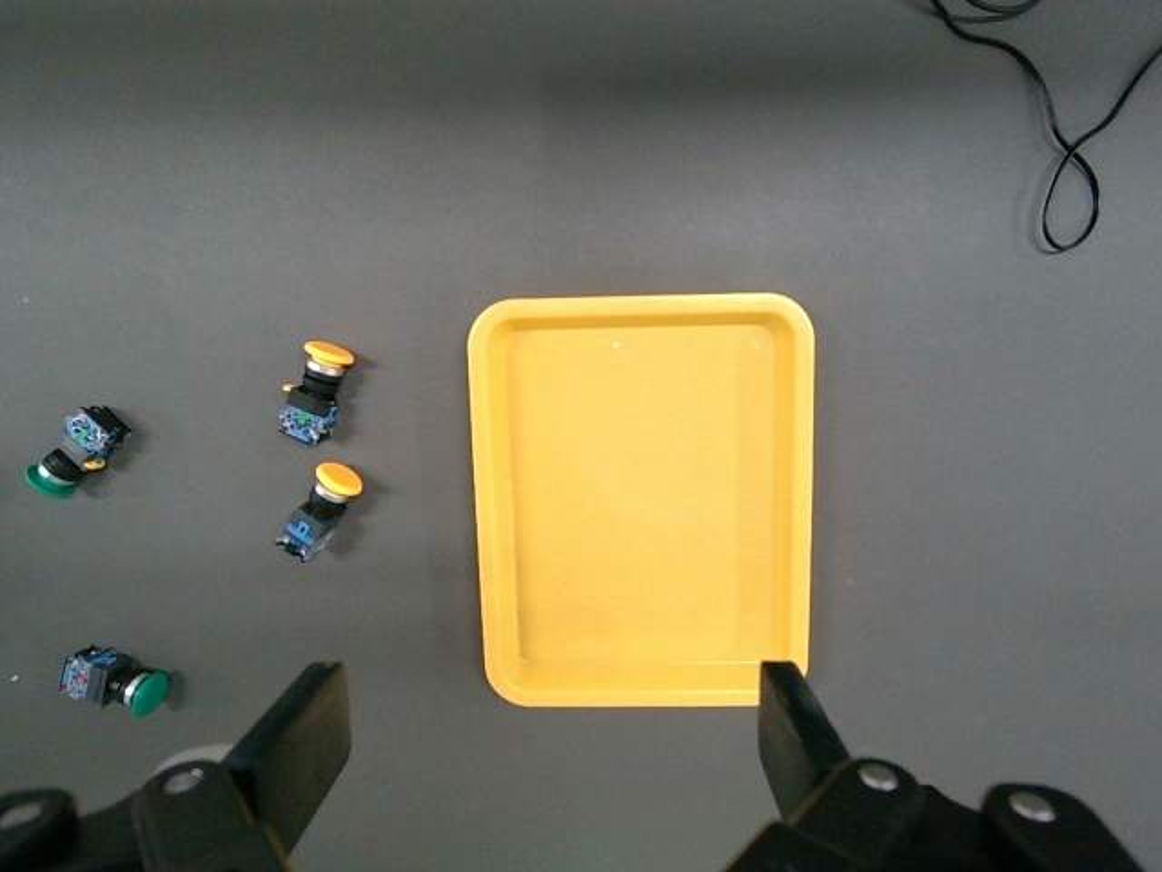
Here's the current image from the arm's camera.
From where the picture was taken, the yellow buttons is about 22.1 in away.
From where the picture was taken, the yellow tray is about 23.0 in away.
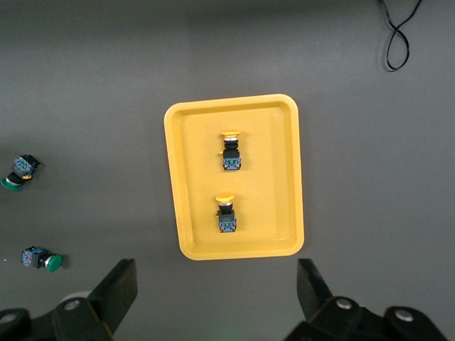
From where the picture was taken, the yellow plastic tray is about 23.1 in away.
